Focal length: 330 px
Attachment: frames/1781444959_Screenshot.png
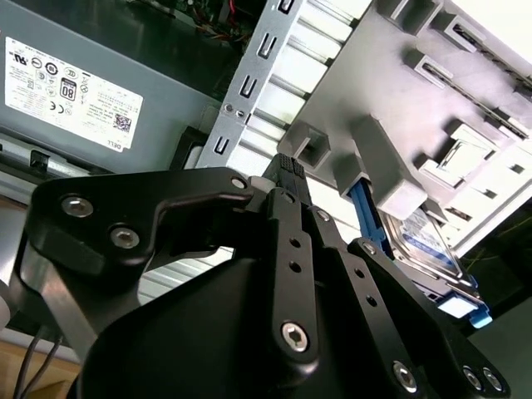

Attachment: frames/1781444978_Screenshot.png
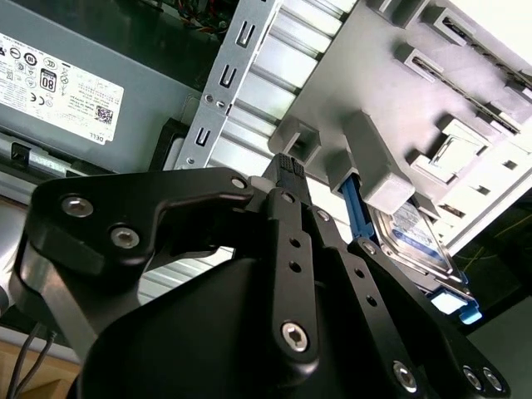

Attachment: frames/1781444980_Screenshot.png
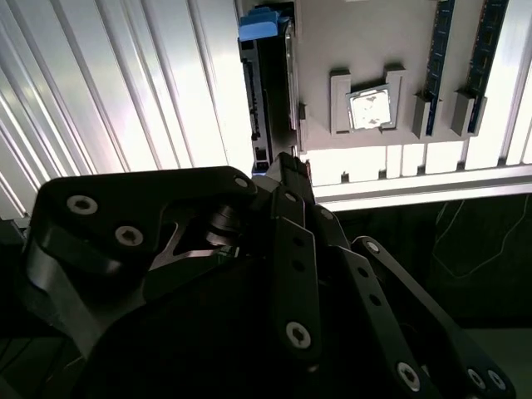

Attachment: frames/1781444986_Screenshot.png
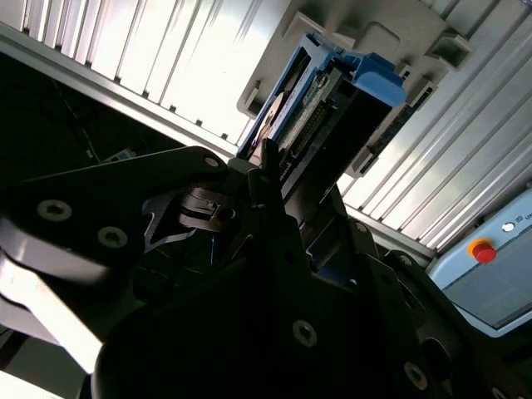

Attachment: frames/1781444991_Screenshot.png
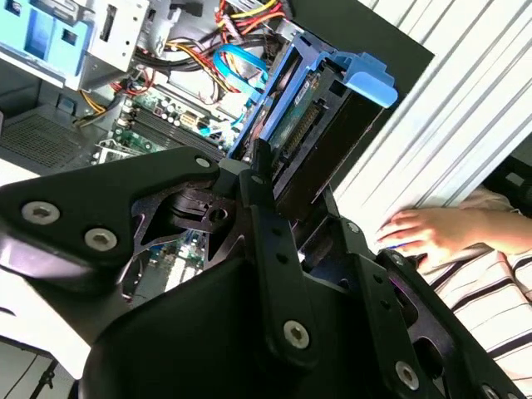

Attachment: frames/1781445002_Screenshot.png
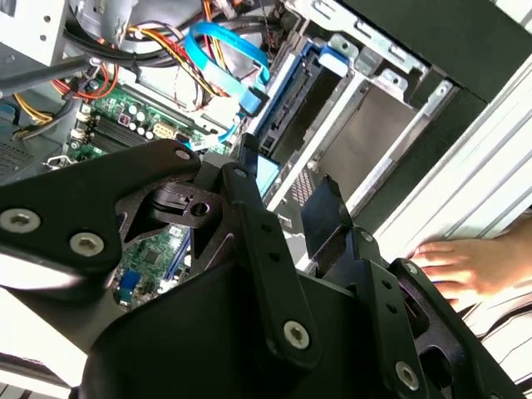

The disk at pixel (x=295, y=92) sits 195 mm from the camera.
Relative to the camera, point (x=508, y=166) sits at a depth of 384 mm.
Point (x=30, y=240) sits 61 mm from the camera.
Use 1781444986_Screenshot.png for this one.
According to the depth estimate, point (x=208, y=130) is 466 mm from the camera.
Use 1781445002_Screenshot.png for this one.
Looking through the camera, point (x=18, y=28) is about 169 mm away.
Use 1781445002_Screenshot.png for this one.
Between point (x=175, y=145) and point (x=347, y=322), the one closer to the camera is point (x=347, y=322).
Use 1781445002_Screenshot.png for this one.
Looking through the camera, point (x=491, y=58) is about 166 mm away.
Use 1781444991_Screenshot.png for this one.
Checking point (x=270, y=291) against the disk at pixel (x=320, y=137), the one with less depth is point (x=270, y=291).
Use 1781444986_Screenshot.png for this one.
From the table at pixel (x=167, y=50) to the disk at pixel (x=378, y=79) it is 372 mm.
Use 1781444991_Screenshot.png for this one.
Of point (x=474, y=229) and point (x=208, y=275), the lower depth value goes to point (x=208, y=275).
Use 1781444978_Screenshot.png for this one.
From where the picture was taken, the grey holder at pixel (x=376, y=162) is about 255 mm away.
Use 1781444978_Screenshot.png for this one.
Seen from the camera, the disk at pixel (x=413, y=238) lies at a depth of 298 mm.
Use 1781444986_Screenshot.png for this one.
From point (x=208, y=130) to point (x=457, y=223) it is 416 mm.
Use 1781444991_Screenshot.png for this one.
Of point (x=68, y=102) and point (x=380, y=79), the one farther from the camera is point (x=68, y=102).
